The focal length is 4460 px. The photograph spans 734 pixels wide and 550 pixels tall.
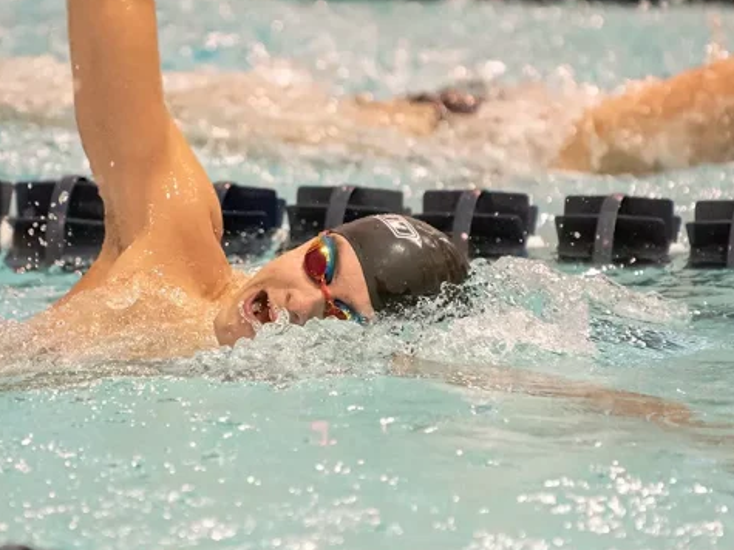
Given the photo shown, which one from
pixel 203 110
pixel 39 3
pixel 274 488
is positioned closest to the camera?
pixel 274 488

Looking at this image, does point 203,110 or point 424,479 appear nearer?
point 424,479

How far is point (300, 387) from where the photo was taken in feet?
22.4

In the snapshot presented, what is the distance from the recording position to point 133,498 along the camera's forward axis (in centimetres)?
623

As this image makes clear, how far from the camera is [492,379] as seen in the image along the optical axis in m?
6.98

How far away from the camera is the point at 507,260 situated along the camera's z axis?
7.77m

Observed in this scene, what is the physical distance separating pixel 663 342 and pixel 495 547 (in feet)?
5.67

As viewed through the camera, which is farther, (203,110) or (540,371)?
(203,110)

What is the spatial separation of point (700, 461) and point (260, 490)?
0.64 m

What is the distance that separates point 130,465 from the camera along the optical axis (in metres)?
6.40

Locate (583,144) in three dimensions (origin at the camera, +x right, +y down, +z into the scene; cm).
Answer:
(48, -29, 996)

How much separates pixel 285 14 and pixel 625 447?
6.36 meters

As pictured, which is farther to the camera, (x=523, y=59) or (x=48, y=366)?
(x=523, y=59)

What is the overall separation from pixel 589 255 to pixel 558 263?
7 centimetres

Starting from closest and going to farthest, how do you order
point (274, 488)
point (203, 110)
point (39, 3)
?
1. point (274, 488)
2. point (203, 110)
3. point (39, 3)

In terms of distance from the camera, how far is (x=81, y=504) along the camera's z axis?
6190 millimetres

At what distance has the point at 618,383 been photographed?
702cm

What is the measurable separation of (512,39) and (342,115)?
83.4 inches

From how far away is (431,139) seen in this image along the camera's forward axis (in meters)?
10.2

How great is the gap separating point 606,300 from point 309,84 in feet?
11.4

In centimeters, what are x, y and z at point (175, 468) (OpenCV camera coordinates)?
(-28, 28, 640)

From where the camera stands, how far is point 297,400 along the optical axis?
6.79 meters

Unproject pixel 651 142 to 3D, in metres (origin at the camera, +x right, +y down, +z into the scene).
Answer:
(0.63, -0.29, 9.89)
